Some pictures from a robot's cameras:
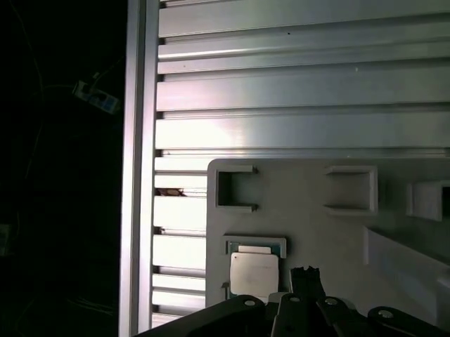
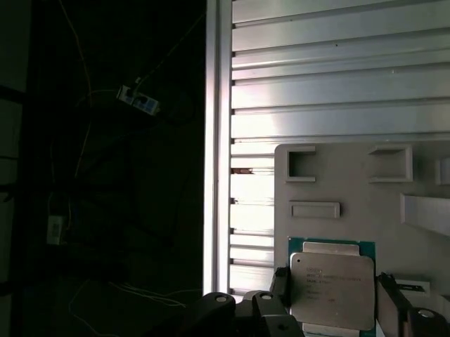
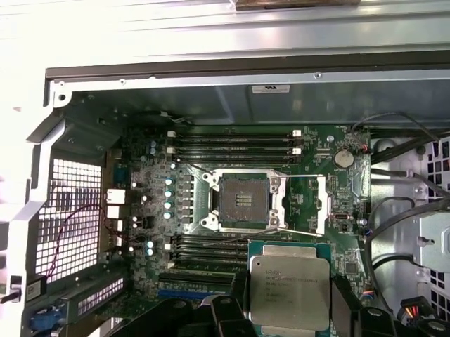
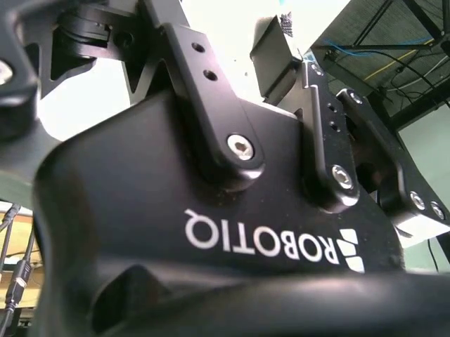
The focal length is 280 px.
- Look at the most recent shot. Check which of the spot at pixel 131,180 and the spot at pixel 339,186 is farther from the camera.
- The spot at pixel 339,186, it's more distant.
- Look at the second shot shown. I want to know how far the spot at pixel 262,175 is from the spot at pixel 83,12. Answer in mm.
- Around 1254 mm.
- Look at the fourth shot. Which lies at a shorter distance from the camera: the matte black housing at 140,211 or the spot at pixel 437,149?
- The matte black housing at 140,211 is in front.
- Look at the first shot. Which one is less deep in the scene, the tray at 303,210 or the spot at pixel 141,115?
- The tray at 303,210 is closer.
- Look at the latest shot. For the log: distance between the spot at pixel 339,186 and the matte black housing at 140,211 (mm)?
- I get 59 mm.
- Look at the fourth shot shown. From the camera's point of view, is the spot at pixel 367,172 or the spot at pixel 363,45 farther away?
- The spot at pixel 363,45 is farther.
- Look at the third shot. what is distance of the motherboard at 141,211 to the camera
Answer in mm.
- The depth is 336 mm.
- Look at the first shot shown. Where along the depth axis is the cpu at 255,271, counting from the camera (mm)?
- Looks like 235 mm.
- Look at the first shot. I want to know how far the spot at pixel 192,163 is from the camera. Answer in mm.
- 272 mm.
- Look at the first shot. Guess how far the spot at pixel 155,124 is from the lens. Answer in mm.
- About 280 mm from the camera.
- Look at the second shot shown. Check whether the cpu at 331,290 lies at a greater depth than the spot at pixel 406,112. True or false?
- false
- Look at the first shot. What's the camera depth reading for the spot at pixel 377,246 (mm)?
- That's 206 mm.
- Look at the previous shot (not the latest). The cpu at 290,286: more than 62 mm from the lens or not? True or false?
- true
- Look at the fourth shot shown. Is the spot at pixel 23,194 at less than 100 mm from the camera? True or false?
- true
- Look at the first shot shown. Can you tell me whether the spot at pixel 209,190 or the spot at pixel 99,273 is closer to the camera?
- The spot at pixel 209,190, it seems.
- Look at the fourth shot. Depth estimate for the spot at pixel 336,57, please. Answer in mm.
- 1352 mm.
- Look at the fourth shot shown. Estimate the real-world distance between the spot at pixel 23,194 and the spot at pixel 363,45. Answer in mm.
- About 1513 mm apart.
